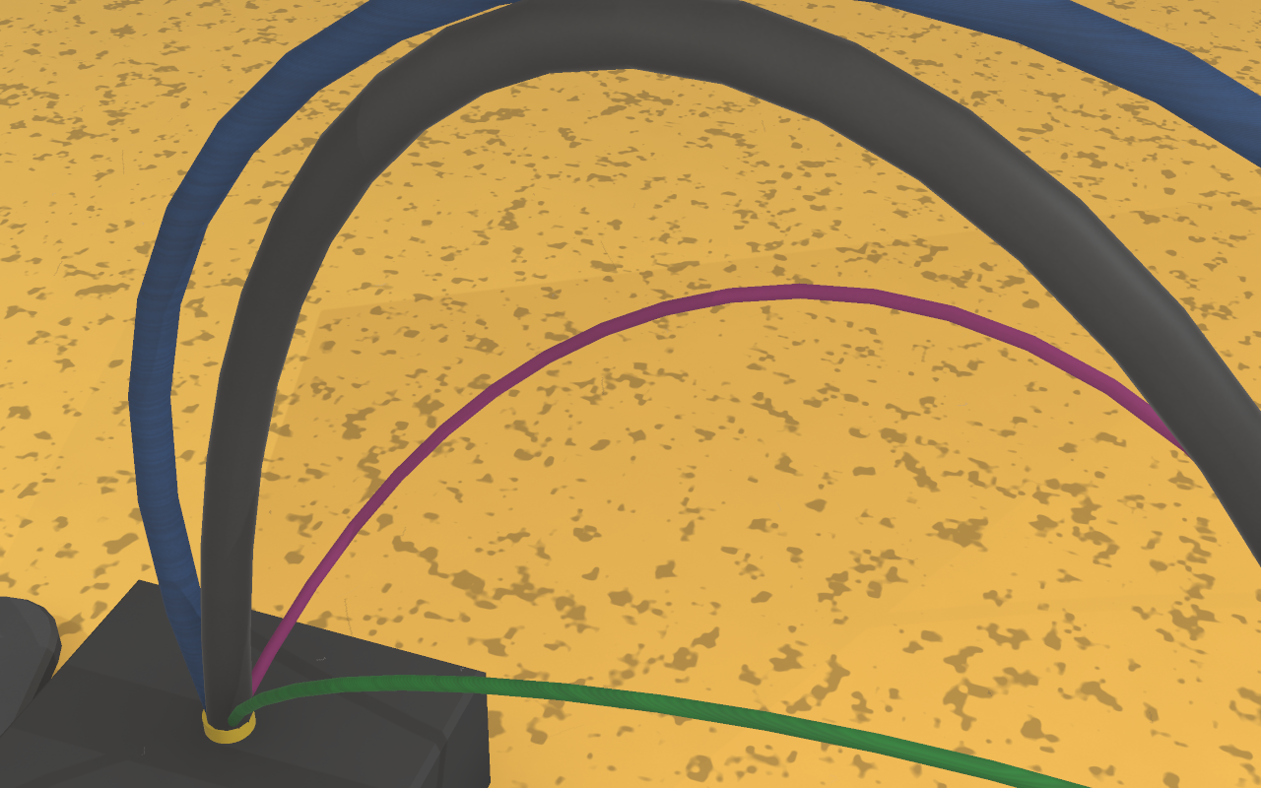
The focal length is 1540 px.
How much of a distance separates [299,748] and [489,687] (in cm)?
15.4

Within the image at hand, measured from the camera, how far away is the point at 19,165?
83.4cm

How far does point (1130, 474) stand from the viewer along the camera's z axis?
638 mm

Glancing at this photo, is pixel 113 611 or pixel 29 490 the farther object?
pixel 29 490

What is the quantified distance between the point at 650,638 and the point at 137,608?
0.584 feet

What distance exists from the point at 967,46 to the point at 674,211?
0.992 feet

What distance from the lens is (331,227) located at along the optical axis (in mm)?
305

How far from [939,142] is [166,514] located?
257 millimetres

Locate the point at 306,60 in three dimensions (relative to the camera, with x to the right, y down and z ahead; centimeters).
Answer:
(-6.9, -7.2, 33.0)

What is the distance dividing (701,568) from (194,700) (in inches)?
8.09

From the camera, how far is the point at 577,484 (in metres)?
0.623

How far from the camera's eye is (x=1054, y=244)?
0.233 meters

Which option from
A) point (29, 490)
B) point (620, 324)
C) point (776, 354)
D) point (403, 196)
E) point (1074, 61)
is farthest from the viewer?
point (403, 196)

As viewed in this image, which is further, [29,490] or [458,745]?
[29,490]

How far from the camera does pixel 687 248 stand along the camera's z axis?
780 millimetres

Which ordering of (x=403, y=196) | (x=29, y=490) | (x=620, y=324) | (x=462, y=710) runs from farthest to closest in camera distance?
(x=403, y=196), (x=29, y=490), (x=462, y=710), (x=620, y=324)

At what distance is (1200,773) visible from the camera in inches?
20.00

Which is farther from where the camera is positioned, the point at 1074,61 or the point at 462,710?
the point at 462,710

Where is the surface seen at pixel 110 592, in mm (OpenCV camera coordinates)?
(-191, 73, 565)

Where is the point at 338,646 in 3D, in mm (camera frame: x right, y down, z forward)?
(-89, 77, 470)

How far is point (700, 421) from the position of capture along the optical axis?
0.660m

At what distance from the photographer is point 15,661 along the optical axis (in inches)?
20.56

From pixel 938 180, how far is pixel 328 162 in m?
0.119
